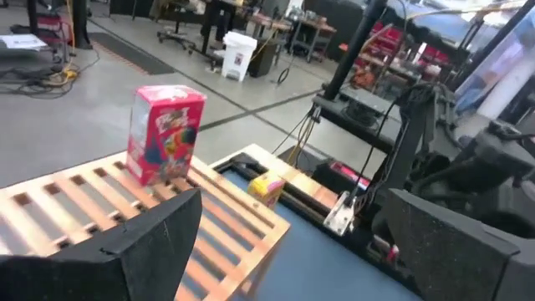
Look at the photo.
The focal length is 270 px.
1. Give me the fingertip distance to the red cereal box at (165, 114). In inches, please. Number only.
9.6
